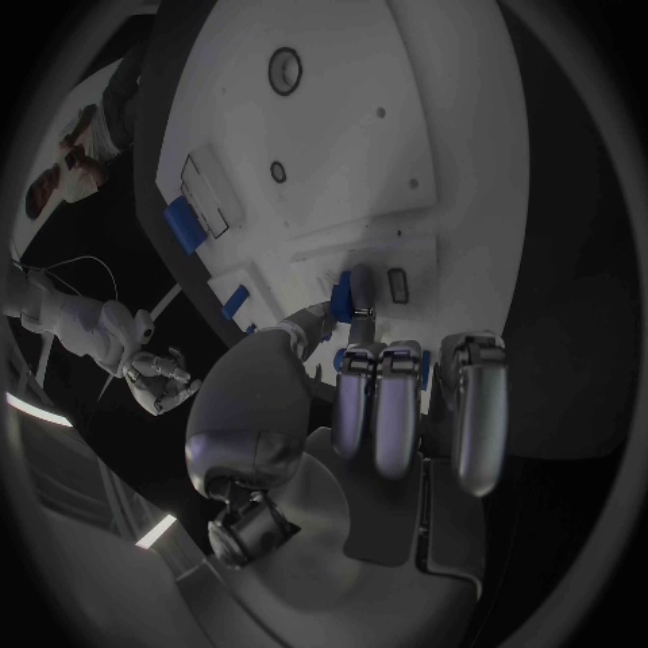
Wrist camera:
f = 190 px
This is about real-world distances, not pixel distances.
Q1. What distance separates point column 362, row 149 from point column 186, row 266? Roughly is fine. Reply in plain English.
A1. The distance is about 60 cm.

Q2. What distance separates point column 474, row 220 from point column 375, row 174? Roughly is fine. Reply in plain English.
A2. The distance is about 6 cm.

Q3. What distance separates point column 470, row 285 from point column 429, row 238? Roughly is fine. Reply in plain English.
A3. The distance is about 4 cm.

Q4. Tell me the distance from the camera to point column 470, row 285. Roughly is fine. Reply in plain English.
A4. Depth: 9 cm.

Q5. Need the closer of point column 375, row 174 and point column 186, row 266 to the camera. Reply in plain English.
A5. Point column 375, row 174 is closest.

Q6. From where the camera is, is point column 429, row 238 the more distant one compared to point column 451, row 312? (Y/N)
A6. N

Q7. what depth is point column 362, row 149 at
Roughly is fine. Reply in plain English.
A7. 8 cm, roughly.

